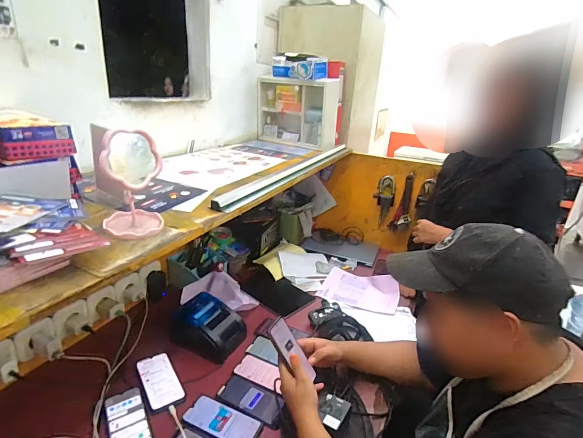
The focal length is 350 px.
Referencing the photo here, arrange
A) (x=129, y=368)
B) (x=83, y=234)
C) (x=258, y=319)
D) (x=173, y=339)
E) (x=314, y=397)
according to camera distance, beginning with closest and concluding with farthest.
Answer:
(x=83, y=234) → (x=314, y=397) → (x=129, y=368) → (x=173, y=339) → (x=258, y=319)

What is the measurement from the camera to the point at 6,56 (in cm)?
70.3

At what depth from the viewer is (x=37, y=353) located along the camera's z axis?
78.4cm

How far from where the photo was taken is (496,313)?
532mm

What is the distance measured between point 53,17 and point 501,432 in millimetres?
1261

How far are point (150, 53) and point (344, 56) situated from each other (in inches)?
32.86

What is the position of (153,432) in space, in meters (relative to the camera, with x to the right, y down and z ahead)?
(-0.283, 0.437, 0.708)

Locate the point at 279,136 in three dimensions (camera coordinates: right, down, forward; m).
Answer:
(-0.054, -0.377, 1.585)

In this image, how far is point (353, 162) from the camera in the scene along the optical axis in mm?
1546

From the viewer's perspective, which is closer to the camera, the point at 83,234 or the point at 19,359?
the point at 83,234

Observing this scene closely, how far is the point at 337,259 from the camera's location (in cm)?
144.1

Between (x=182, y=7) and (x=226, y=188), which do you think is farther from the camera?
(x=182, y=7)

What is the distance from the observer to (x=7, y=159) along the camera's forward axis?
1.854ft

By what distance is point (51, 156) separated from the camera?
62.6 cm

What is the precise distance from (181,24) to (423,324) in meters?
1.22

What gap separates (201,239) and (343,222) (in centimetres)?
71.5

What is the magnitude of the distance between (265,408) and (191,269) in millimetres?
547

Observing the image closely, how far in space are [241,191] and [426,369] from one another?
0.66 m

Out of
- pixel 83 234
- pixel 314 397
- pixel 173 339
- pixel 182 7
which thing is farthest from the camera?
pixel 182 7

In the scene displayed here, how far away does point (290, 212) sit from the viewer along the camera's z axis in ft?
5.15

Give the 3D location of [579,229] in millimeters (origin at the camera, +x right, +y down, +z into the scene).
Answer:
(1494, 56, 1783)

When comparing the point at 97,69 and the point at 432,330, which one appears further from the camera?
the point at 97,69

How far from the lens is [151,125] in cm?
104.5
